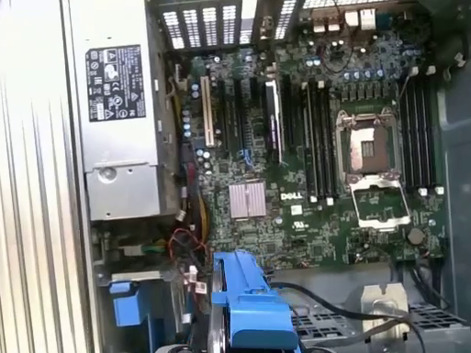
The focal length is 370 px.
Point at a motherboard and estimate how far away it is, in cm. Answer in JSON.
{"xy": [310, 135], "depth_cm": 45.4}
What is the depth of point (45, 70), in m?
0.490
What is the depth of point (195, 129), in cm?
46.1
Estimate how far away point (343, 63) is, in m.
0.454
